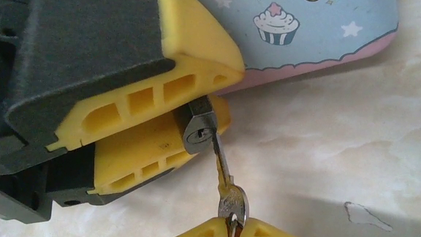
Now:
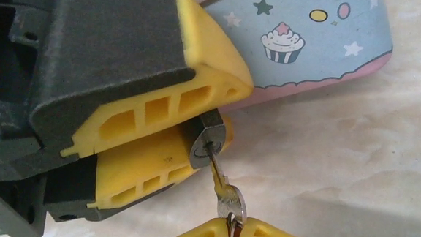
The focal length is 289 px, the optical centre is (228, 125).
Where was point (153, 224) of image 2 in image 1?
[184, 195]
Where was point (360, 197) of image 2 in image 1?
[417, 149]
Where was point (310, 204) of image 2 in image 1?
[354, 162]
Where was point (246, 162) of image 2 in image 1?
[278, 123]
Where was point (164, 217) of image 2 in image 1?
[195, 187]
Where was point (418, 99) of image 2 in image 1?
out of view
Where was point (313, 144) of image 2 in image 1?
[355, 95]
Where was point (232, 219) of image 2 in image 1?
on the gripper
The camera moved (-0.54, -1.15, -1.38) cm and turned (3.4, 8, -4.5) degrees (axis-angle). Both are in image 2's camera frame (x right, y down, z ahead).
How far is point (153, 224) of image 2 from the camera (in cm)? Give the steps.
Match in image 1: (184, 195)
Lens distortion: small
Corrected for the turn = (184, 195) rotated by (-3.4, -8, 4.5) degrees = (134, 211)
Shift in x = 134 - 153 = -19 px
Pixels from centre = 134 - 228 = -94 px
Depth = (focal length * move right - pixels from centre * move ahead) / shift = (289 * (-0.54) - (-94) * (-1.38)) / (-19) = (-156.06 - 129.72) / (-19) = -285.78 / (-19) = 15.0 cm
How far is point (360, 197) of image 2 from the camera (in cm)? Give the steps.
Match in image 1: (417, 149)
Lens distortion: small
Corrected for the turn = (417, 149) rotated by (-3.4, -8, 4.5) degrees = (362, 176)
Shift in y = 176 - 197 = -21 px
Pixels from centre = 176 - 125 = 51 px
Depth = (focal length * move down - pixels from centre * move ahead) / shift = (289 * (-1.15) - 51 * (-1.38)) / (-21) = (-332.35 - (-70.38)) / (-21) = -261.97 / (-21) = 12.5 cm
